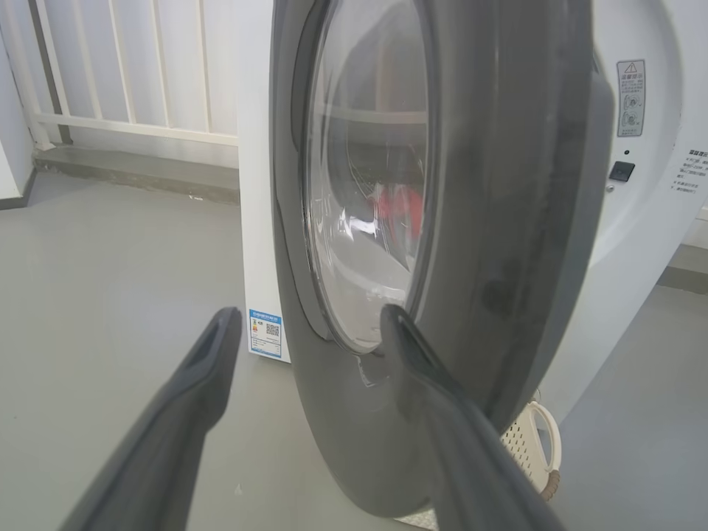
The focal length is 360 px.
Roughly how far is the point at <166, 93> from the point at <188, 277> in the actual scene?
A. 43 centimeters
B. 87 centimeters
B
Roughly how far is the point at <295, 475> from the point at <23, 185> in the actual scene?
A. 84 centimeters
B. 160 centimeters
B
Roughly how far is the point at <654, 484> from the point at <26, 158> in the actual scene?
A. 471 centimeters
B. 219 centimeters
B
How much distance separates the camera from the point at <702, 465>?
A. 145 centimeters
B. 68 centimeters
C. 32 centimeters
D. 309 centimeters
B
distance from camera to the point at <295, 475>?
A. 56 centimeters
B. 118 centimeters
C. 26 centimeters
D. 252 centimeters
A
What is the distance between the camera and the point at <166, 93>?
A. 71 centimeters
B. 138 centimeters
B
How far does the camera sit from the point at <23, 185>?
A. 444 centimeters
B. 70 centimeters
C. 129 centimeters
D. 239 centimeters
C
